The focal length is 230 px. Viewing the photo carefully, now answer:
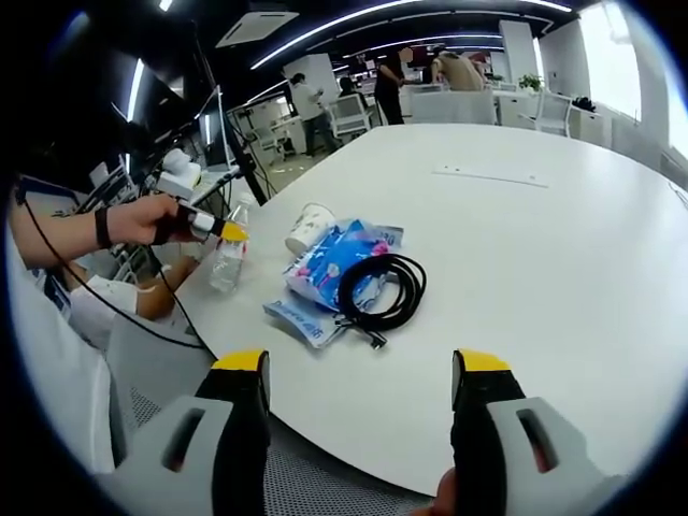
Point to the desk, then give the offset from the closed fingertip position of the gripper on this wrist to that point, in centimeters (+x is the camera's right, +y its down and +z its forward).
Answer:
[538, 247], offset (27.2, -6.1, 14.0)

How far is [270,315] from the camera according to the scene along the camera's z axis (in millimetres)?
315

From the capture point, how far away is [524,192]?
0.37m

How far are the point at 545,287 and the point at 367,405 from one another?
26.3cm

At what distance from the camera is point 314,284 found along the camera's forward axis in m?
0.28

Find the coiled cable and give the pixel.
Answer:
(382,290)

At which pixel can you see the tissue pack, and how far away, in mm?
(328,260), 303 mm

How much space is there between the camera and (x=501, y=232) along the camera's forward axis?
31.3 cm

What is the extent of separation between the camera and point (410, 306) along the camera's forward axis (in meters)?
0.25

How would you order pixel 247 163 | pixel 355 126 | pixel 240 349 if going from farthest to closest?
pixel 355 126, pixel 247 163, pixel 240 349

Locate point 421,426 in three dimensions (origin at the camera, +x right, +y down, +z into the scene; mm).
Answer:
(63, 164, 160)

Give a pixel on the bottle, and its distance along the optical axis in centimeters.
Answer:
[228,258], 34.4 centimeters

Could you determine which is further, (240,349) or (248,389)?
(240,349)

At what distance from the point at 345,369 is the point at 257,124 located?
5.36 metres

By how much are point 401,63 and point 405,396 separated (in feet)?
10.80

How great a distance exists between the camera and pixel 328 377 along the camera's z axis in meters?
0.22

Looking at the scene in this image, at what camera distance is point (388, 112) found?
2.55 meters

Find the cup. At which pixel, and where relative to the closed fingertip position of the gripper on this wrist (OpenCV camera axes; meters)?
(309, 228), offset (-0.085, -0.093, 0.237)

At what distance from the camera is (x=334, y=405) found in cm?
19.7

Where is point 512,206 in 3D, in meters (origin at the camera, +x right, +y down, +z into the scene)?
(0.299, -0.085, 0.351)

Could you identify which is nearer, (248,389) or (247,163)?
(248,389)

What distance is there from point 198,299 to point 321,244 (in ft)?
0.99

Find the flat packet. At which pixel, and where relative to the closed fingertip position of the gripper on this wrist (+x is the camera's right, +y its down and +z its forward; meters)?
[301,317], offset (-0.079, 0.030, 0.151)
